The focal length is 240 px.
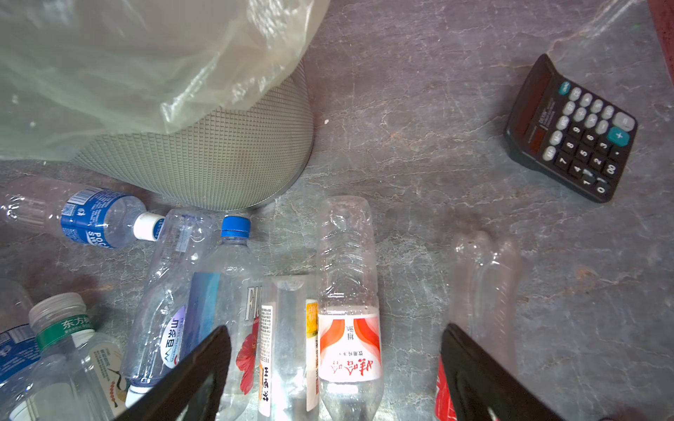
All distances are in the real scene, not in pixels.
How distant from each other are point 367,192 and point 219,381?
0.801 feet

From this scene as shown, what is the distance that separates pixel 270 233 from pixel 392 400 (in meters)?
0.219

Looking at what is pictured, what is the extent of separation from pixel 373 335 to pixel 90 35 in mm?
237

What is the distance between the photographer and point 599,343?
243mm

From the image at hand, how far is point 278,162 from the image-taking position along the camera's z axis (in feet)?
0.864

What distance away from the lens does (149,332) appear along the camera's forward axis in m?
0.229

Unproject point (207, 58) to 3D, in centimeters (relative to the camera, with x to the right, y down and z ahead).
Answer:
(-4.6, -5.1, 8.8)

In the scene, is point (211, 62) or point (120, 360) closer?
point (211, 62)

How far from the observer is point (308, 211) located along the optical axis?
12.00 inches

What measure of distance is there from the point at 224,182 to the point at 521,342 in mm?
343

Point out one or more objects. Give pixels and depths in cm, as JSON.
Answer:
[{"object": "red-and-white labelled bottle", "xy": [348, 339], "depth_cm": 20.8}, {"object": "orange-labelled bottle", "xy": [289, 346], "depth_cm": 21.9}]

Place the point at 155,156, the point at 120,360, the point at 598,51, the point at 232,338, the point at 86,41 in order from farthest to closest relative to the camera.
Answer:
the point at 598,51 > the point at 120,360 > the point at 232,338 > the point at 155,156 > the point at 86,41

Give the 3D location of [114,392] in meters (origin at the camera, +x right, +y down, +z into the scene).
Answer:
(-0.217, 0.173, 0.235)

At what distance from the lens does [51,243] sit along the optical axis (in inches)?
12.64

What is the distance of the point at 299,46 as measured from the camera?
0.099m

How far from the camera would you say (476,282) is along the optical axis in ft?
0.876

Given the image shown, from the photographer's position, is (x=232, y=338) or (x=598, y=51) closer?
(x=232, y=338)

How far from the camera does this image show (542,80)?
0.285 meters
